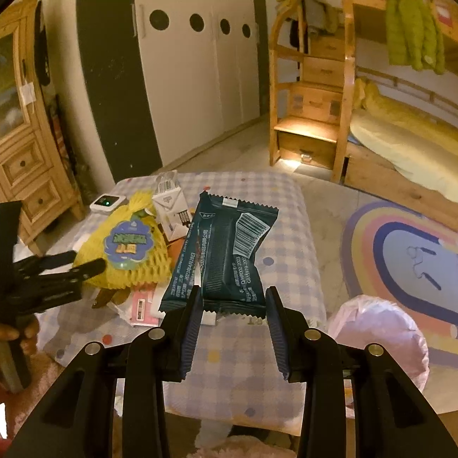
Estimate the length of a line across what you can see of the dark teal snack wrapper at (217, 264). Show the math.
True size ≈ 6.5 cm
Opposite edges: (212, 311), (226, 197)
Apparent size = √((226 - 212)² + (311 - 197)²) = 115 px
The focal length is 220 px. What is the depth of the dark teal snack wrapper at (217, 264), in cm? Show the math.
Distance from the camera = focal length · true size / apparent size = 220 · 6.5 / 115 = 12.4 cm
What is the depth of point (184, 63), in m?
1.093
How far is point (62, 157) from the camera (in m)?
0.990
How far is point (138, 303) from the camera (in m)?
0.240
